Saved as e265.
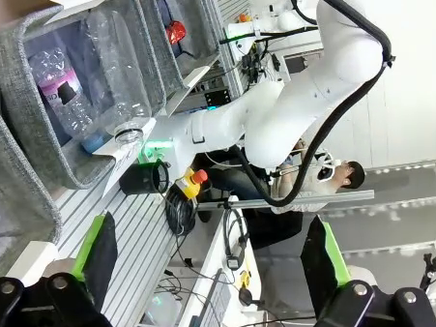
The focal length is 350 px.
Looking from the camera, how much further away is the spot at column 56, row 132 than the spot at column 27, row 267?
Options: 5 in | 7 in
7 in

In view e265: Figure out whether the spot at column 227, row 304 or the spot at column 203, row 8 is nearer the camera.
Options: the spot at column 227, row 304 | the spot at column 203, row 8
the spot at column 203, row 8

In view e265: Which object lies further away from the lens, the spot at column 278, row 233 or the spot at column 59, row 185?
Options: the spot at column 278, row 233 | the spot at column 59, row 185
the spot at column 278, row 233

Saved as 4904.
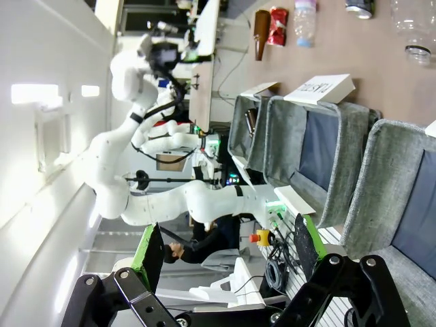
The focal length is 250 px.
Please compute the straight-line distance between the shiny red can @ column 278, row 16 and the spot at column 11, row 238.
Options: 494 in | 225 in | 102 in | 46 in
102 in

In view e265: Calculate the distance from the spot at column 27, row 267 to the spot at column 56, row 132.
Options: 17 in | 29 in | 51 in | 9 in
9 in

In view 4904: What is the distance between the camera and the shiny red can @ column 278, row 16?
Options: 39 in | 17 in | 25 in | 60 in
25 in

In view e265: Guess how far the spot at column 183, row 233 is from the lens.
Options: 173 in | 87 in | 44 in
44 in

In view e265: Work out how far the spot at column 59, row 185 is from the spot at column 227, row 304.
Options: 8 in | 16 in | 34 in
34 in

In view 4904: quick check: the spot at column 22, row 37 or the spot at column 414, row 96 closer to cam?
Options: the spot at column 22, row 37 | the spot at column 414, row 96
the spot at column 414, row 96

